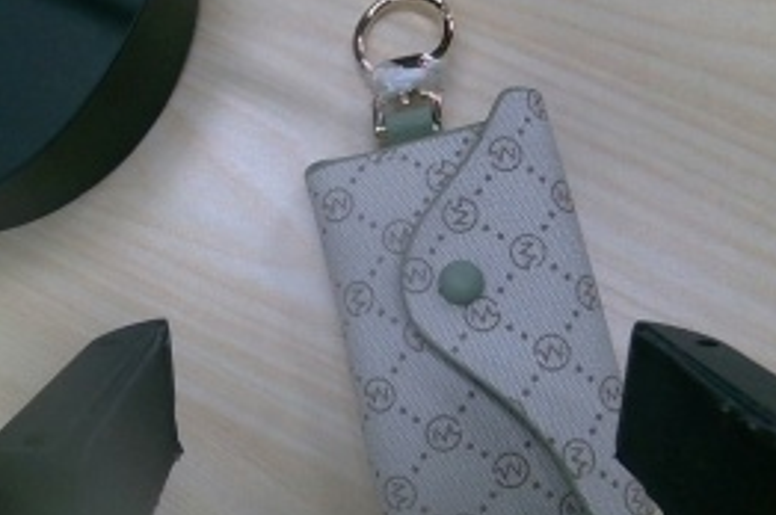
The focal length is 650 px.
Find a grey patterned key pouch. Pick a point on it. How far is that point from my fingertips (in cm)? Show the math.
Where the fingertips would meet: at (390, 356), depth: about 11.2 cm
Grey patterned key pouch: at (478, 338), depth: about 14.9 cm
Ahead = object depth - fingertip depth = 14.9 - 11.2 = 3.7 cm
Right of the fingertips: about 2.3 cm
Down from the fingertips: about -0.2 cm
Total distance = sqrt(ahead^2 + right^2 + down^2) = sqrt(3.7^2 + 2.3^2 + (-0.2)^2) = 4.4 cm
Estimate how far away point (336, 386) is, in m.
0.179
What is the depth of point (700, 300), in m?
0.170
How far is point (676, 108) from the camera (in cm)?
17.4
